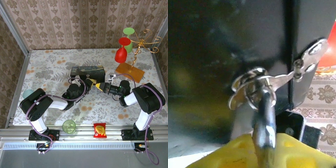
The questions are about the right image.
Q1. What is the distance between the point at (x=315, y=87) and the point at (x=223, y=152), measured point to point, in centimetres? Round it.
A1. Looks like 66 centimetres.

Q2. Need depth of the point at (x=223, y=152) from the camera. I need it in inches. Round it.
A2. 3 inches, roughly.

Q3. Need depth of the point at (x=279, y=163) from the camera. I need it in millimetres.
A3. Roughly 66 millimetres.

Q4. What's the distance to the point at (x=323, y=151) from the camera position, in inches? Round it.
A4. Estimated at 25 inches.

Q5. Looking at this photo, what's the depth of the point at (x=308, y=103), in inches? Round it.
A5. Roughly 27 inches.

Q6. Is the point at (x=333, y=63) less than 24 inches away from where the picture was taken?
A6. Yes

